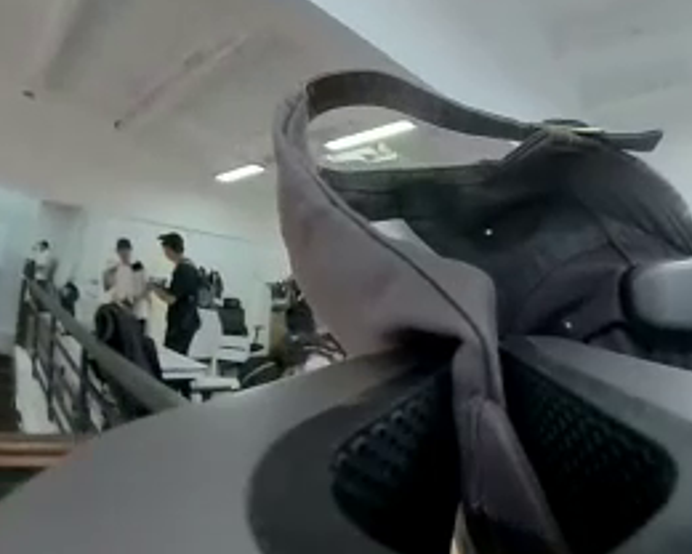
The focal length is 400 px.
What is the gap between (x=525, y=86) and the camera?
2.219 m

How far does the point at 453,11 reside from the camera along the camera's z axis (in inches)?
65.22

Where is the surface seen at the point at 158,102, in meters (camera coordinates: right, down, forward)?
(-2.316, -1.864, 4.588)

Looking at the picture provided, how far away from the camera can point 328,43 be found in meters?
1.273

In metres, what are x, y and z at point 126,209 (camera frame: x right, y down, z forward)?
(-2.840, -0.712, 5.287)

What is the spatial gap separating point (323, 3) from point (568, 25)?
2441 millimetres

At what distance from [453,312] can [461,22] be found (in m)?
2.114

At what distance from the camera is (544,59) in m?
2.474

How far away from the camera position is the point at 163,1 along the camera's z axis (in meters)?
2.835

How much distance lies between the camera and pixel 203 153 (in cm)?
569.2

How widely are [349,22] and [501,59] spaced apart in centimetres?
130.1

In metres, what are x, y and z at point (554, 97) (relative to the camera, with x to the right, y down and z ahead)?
(1.574, -1.352, 2.597)

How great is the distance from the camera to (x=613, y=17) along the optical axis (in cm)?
214.5

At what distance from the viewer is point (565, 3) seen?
2.161 meters

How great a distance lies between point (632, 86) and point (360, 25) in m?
3.316

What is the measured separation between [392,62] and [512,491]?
1.493 metres

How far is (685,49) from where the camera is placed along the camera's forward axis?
220.2 centimetres
